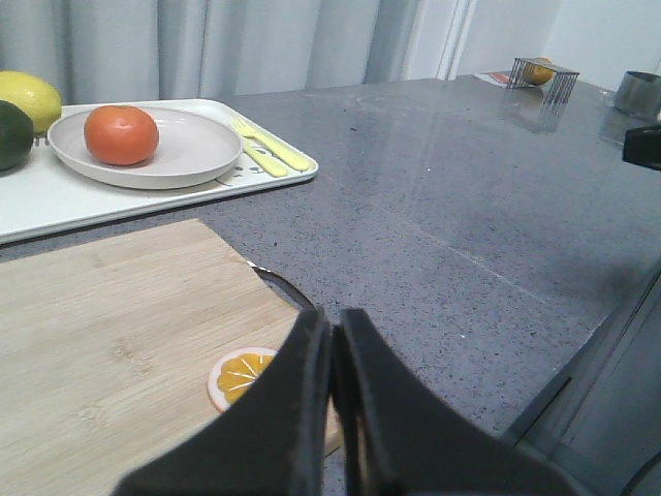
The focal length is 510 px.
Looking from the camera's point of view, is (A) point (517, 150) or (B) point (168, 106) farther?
(A) point (517, 150)

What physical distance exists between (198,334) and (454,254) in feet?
0.916

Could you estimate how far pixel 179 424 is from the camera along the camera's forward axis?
27.3 centimetres

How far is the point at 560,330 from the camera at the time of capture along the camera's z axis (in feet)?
1.417

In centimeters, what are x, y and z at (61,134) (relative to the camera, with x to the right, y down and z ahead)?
(-28.8, -9.6, 54.5)

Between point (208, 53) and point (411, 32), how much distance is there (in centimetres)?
53.7

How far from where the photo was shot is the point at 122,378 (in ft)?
0.958

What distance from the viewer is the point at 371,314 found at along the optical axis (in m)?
0.405

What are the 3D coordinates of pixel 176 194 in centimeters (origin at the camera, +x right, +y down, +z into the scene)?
(-15.6, -3.0, 51.0)

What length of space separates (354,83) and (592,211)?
570 millimetres

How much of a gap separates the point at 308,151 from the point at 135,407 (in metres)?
0.463

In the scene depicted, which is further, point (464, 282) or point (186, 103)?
point (186, 103)

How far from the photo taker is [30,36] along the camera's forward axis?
607 millimetres

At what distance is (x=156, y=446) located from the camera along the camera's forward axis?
26.0 cm

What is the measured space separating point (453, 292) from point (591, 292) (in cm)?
14.7

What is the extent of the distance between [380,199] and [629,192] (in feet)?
1.394

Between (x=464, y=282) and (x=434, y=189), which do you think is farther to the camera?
(x=434, y=189)

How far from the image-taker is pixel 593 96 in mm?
1391

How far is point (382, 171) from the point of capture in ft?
2.204

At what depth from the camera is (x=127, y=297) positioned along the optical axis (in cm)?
35.0

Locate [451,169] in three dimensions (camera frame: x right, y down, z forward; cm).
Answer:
(17.1, -7.8, 72.0)

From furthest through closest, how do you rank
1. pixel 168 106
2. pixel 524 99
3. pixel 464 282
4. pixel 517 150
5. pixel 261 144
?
pixel 524 99, pixel 517 150, pixel 168 106, pixel 261 144, pixel 464 282

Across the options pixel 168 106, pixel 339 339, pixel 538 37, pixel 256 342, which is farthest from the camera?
pixel 538 37
